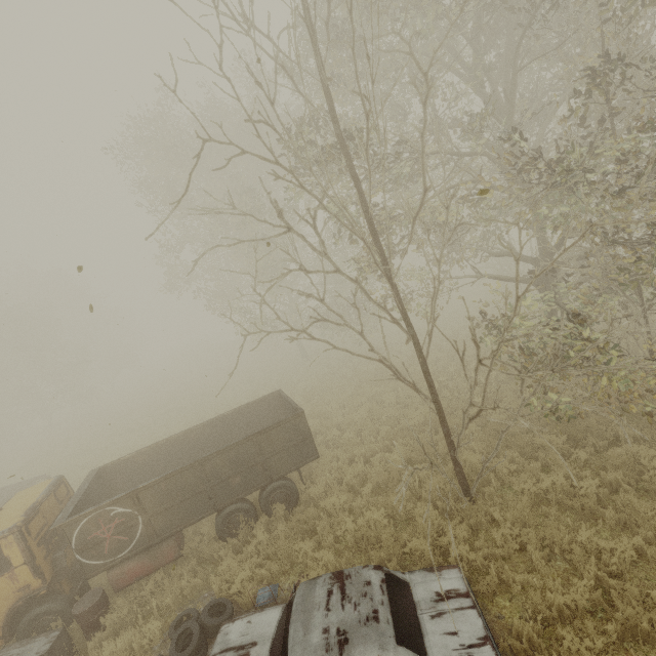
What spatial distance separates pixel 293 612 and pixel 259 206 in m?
14.5

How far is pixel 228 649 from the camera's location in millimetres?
5152

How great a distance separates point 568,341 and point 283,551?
773 centimetres

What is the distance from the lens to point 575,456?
7.46 meters

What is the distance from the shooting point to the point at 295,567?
7.29m

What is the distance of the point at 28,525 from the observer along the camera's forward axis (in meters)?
7.22

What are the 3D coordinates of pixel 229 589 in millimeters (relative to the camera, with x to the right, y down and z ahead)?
(-2191, 5801, 7266)

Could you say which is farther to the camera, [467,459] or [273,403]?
[273,403]

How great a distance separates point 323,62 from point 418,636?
9230mm

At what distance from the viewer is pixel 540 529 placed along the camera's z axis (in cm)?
637

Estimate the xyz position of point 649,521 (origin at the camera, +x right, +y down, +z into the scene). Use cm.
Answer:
(558, 335, 570)

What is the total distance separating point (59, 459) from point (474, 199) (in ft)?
83.7

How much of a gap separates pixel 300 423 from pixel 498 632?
5592 mm

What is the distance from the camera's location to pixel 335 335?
2959 centimetres

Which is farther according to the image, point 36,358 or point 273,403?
point 36,358

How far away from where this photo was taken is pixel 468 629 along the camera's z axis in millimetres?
4484

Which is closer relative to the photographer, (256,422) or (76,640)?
(76,640)

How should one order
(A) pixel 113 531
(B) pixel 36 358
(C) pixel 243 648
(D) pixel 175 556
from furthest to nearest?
(B) pixel 36 358 → (D) pixel 175 556 → (A) pixel 113 531 → (C) pixel 243 648

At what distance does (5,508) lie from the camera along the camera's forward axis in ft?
26.3

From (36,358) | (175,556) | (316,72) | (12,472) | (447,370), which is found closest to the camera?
(175,556)

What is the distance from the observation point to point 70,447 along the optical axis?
2125 cm

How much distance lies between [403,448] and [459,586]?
15.8 ft

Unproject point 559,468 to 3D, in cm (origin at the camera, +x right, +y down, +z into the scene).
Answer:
(503, 307, 714)
